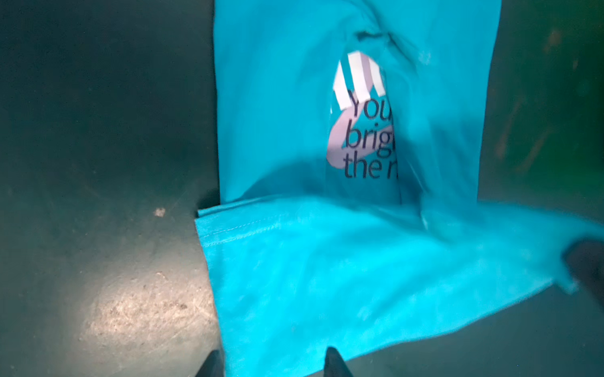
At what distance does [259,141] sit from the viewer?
0.579 ft

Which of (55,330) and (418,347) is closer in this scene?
(55,330)

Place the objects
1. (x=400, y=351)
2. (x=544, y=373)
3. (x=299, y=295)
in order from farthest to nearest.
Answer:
(x=544, y=373)
(x=400, y=351)
(x=299, y=295)

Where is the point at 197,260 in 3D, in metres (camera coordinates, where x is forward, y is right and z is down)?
(0.175, -0.071, 0.046)

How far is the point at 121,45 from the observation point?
14.0 centimetres

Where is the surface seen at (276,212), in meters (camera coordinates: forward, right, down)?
(0.182, -0.019, 0.015)

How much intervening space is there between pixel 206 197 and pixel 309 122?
85 millimetres

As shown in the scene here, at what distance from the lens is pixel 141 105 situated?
0.149m

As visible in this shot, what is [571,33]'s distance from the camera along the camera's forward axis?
0.283 meters

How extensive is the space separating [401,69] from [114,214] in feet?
0.709

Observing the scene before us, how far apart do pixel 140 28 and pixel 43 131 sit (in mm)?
75

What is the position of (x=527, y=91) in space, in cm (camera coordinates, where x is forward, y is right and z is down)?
(27.2, 20.5, -8.3)

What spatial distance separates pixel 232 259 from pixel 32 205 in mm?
117

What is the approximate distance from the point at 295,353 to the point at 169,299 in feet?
0.338

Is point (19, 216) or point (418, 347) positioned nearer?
point (19, 216)

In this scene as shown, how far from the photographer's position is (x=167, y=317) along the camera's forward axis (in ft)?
0.566

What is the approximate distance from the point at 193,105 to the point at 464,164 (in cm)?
22.7

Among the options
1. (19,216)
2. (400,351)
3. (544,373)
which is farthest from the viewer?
(544,373)

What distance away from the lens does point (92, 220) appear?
0.147 m

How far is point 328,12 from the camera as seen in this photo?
17.9 cm

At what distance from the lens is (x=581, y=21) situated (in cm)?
28.5

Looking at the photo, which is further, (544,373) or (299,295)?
(544,373)

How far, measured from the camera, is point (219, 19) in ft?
0.513
